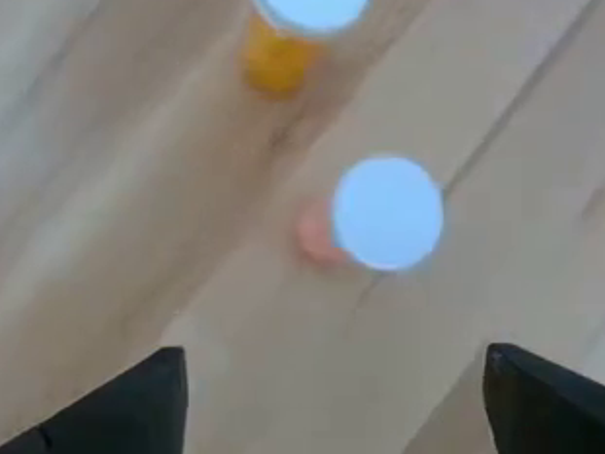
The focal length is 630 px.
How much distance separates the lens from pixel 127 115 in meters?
0.193

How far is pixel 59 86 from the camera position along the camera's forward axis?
189mm

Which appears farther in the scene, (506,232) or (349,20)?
(506,232)

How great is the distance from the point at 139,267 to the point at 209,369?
38 millimetres

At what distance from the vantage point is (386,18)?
0.212 metres

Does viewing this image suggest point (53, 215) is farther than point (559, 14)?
No

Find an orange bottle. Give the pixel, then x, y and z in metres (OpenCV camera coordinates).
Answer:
(292, 16), at (-0.002, -0.046, 0.141)

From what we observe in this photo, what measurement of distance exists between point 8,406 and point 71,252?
0.049 metres

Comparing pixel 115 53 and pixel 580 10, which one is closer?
pixel 115 53

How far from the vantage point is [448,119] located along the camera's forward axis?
214 mm

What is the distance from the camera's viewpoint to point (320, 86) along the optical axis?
206 millimetres

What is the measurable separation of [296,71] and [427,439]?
0.410 ft

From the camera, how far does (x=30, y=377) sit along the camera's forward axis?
0.598 feet

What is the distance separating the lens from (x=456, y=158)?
21.4 centimetres

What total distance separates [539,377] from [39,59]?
16.6cm

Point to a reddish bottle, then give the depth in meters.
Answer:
(370, 219), 0.142 meters

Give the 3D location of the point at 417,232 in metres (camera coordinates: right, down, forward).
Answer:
(0.026, 0.002, 0.143)

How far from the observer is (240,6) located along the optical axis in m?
0.202

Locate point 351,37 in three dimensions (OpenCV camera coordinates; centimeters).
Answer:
(1.5, -6.1, 20.9)
